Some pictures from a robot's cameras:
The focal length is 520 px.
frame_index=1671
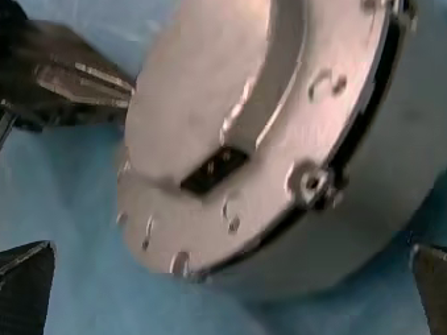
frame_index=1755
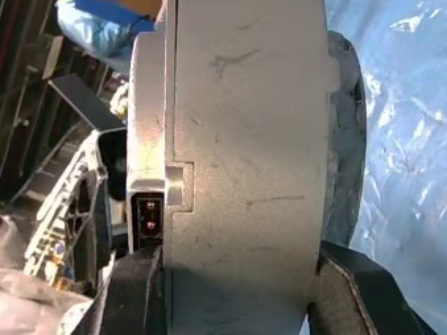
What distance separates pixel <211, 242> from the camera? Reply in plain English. 8.7 cm, roughly.
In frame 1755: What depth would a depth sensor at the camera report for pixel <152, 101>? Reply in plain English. Somewhere near 9.9 cm.
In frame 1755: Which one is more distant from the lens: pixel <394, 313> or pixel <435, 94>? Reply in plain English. Pixel <435, 94> is the more distant one.
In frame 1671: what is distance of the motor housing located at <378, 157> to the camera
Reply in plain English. It's about 10.4 cm away.
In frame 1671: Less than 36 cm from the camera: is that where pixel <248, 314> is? Yes.
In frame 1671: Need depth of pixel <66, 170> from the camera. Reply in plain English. It's about 26.3 cm away.
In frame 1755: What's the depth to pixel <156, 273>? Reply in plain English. 8.2 cm or so.
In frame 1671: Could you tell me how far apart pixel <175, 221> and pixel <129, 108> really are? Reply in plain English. That's roughly 3.6 cm.
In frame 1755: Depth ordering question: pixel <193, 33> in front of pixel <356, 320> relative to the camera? No.
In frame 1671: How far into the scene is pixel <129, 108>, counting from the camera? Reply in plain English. Depth: 14.1 cm.
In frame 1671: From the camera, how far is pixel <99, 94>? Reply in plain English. 14.6 cm from the camera.
